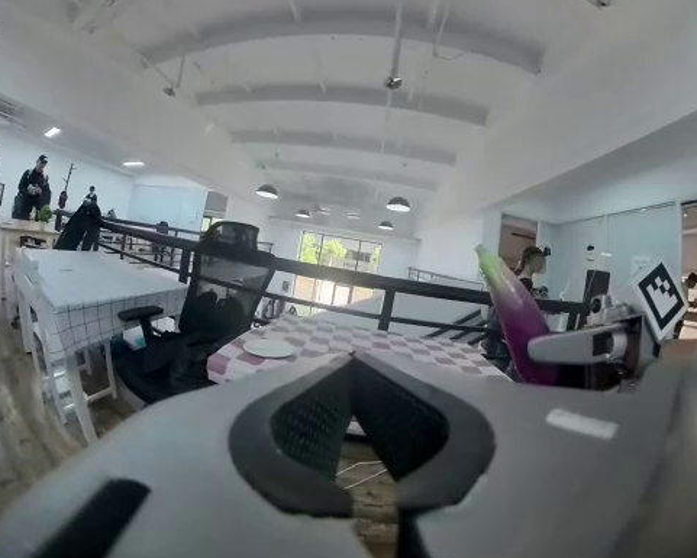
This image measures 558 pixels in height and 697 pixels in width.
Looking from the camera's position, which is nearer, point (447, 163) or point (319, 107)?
point (319, 107)

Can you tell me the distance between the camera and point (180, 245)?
129.9 centimetres

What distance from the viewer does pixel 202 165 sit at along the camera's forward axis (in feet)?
12.970

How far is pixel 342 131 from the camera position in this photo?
4.013m

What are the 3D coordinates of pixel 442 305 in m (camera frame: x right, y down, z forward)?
(1.170, 0.342, 2.627)

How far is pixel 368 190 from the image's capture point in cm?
581.6

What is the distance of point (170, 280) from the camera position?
46.35 inches

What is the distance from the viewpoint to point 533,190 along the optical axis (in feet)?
6.890

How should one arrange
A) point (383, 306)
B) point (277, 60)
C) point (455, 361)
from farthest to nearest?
point (277, 60) > point (383, 306) > point (455, 361)

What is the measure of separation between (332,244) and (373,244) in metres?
1.136

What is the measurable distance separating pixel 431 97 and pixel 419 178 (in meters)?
2.395

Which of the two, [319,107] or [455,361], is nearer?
[455,361]

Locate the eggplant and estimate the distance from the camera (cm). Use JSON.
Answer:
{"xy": [510, 313], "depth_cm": 19.6}

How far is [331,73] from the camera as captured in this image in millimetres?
2515

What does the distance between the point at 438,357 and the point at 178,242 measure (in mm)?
1744

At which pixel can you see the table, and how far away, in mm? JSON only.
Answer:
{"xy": [370, 334], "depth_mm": 1107}

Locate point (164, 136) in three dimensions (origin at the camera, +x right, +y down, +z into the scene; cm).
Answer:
(-344.5, -252.5, 278.6)

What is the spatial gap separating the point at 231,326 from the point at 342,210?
5.475m

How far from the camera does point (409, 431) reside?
76 mm
